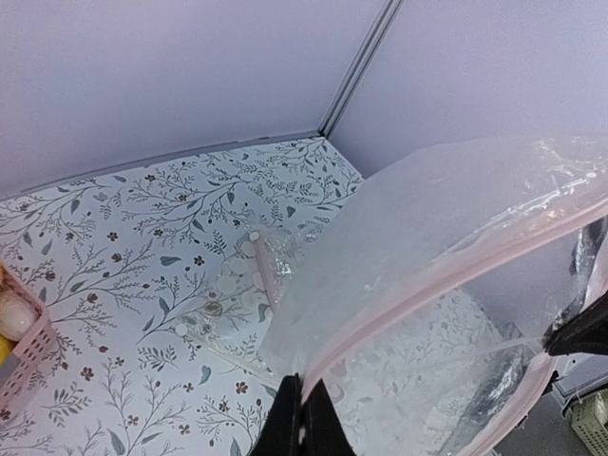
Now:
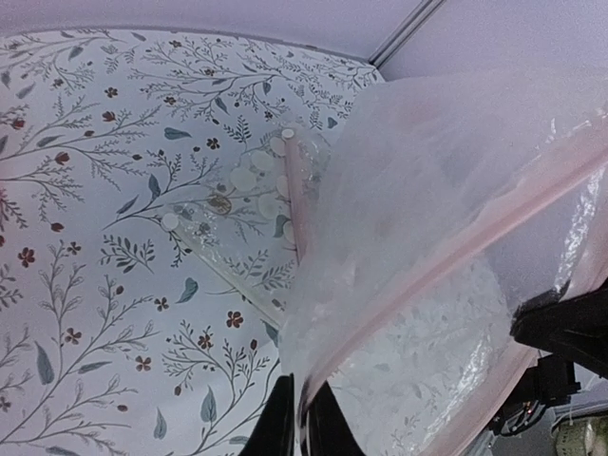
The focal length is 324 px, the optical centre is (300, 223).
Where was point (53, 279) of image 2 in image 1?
[110, 385]
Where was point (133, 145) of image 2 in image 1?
[141, 277]
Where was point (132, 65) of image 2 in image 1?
[122, 207]
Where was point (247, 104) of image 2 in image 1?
[218, 218]
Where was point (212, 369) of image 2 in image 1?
[232, 424]
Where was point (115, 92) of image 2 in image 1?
[115, 236]
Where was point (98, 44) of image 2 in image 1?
[90, 193]
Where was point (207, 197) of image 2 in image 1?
[204, 305]
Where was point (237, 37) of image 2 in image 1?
[198, 154]
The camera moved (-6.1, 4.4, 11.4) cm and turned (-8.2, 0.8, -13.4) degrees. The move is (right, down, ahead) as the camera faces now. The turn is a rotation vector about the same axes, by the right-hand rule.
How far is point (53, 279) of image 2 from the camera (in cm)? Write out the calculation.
Match in image 1: (110, 385)
Lens distortion: too large to triangulate
Estimated depth ~ 21.3 cm
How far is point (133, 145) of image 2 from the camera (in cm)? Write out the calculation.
Match in image 1: (141, 277)
Lens distortion: too large to triangulate
Estimated depth ~ 30.5 cm
